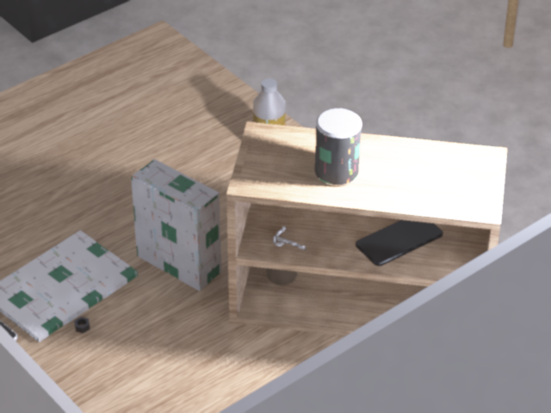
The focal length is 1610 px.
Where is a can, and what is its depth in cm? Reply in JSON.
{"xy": [337, 147], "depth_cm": 259.5}
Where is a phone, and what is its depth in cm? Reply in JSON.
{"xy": [397, 240], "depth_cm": 275.5}
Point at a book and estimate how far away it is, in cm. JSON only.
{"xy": [62, 285], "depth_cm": 289.1}
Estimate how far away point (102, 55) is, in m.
3.433
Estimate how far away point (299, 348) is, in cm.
279.2
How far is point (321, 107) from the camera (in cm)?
429.8
